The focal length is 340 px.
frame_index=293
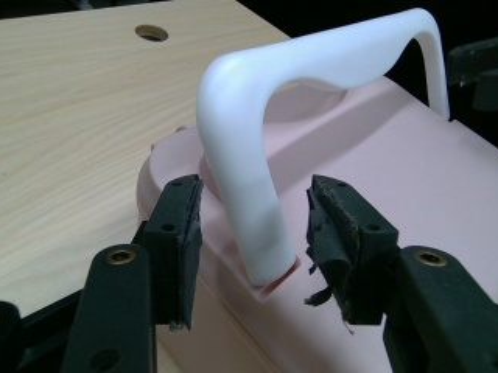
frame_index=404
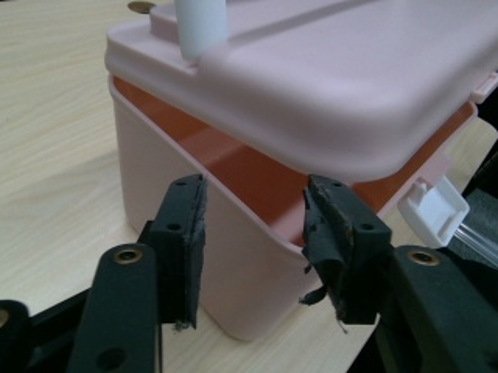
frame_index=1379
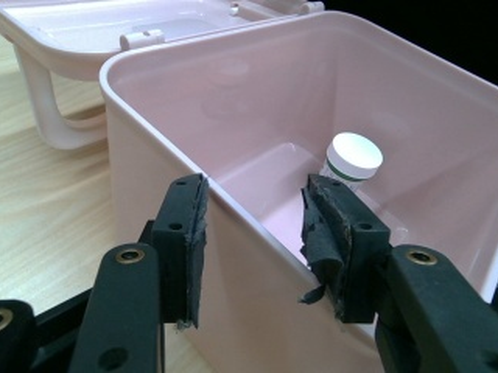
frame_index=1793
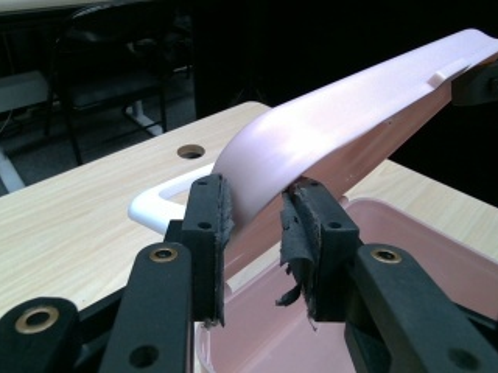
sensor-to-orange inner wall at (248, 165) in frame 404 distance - 33.6 centimeters
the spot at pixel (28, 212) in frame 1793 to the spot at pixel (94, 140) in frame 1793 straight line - 142.1 centimeters
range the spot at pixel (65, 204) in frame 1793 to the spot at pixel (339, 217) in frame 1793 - 47.7 centimeters
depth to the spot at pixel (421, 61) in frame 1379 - 24.3 centimeters
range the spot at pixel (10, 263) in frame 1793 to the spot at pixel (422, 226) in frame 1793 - 44.0 centimeters
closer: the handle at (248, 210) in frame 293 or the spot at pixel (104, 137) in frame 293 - the handle at (248, 210) in frame 293
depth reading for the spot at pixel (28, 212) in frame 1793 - 44.5 centimeters
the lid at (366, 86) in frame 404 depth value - 12.6 centimeters
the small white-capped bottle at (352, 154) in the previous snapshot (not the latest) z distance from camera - 26.0 centimeters
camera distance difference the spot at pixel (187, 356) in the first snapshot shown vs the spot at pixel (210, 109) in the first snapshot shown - 11.4 centimeters
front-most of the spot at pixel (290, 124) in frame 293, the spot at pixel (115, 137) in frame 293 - the spot at pixel (290, 124) in frame 293
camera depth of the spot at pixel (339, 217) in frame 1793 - 8.1 centimeters
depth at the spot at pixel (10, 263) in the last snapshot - 37.6 centimeters
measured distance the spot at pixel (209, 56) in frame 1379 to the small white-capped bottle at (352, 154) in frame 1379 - 13.1 centimeters
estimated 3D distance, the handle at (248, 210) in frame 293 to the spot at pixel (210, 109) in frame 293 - 3.0 centimeters
